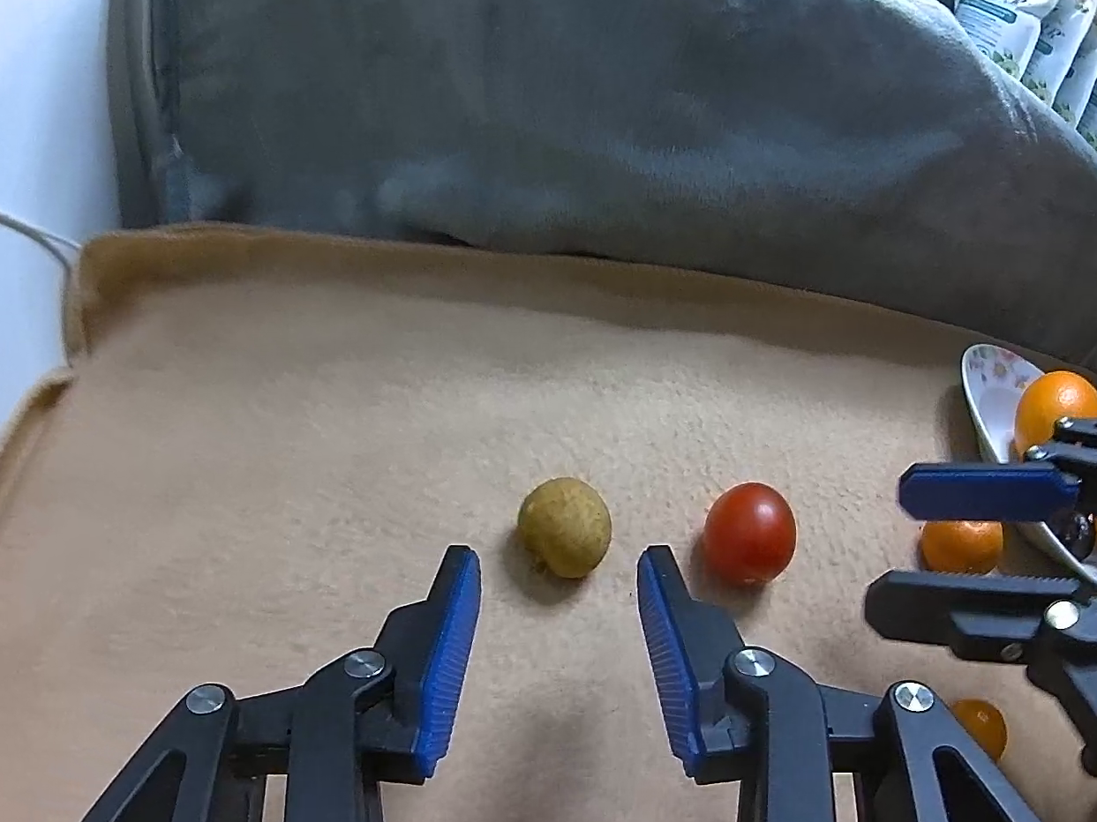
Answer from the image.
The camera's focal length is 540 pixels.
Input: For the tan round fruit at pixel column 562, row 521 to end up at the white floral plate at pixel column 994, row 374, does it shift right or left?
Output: right
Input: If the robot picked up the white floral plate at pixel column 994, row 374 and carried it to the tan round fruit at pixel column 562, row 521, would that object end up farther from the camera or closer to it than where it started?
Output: closer
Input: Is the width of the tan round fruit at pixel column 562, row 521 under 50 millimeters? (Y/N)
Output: Y
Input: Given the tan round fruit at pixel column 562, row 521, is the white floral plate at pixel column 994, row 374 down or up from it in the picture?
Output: up
